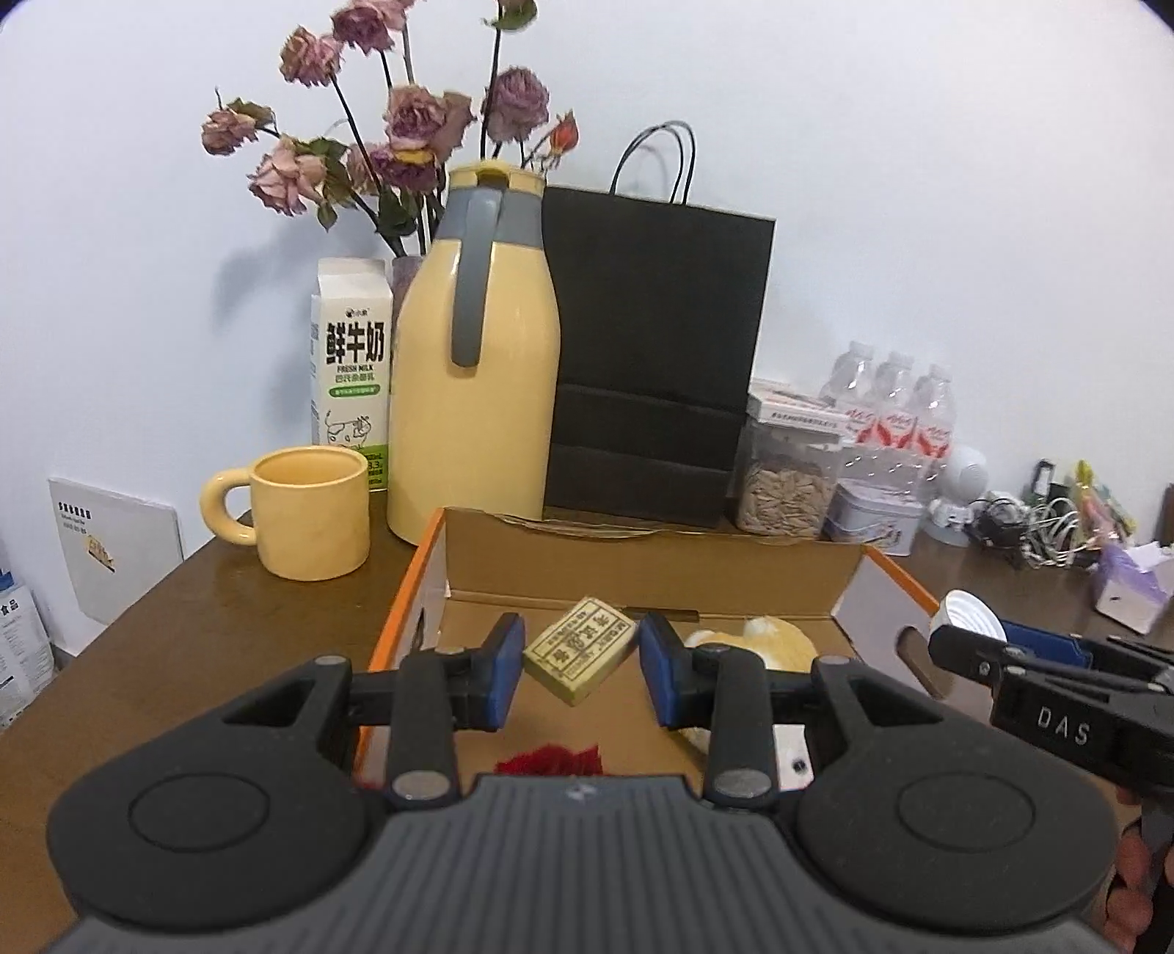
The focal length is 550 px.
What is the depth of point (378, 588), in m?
0.378
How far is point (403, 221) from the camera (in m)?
0.480
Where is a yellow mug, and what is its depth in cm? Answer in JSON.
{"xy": [309, 514], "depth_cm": 35.1}
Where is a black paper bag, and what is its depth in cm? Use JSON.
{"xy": [654, 353], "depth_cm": 52.4}
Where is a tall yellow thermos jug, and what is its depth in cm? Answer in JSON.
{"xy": [478, 382], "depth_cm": 39.1}
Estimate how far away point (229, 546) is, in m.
0.387
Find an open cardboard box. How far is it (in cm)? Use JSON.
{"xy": [654, 566], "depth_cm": 38.0}
